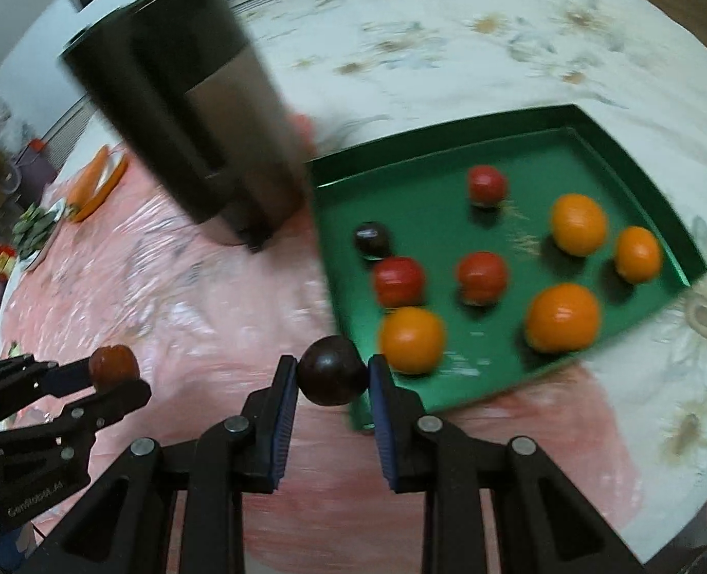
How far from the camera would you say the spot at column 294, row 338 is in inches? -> The camera is 8.2 in from the spot at column 294, row 338.
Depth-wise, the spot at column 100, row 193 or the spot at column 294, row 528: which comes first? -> The spot at column 294, row 528, by the look of it.
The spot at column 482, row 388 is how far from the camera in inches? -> Estimated at 6.7 in.
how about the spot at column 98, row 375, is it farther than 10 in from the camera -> No.
